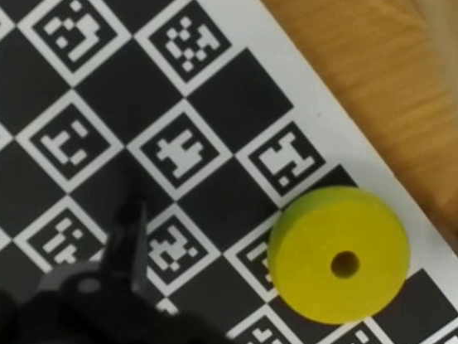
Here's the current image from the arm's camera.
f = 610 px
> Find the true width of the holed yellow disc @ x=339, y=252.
Approximately 0.036 meters.
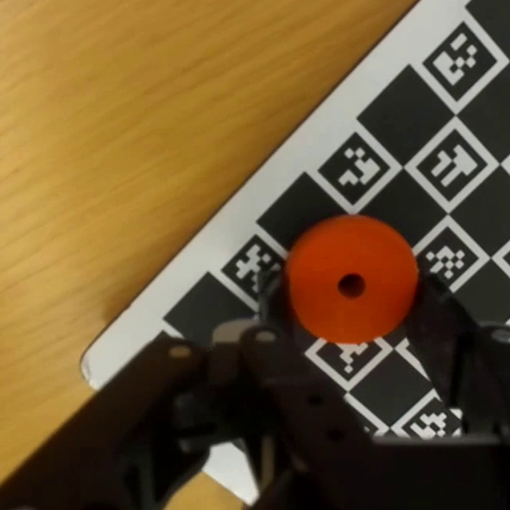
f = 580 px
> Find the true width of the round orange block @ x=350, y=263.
Approximately 0.037 meters.
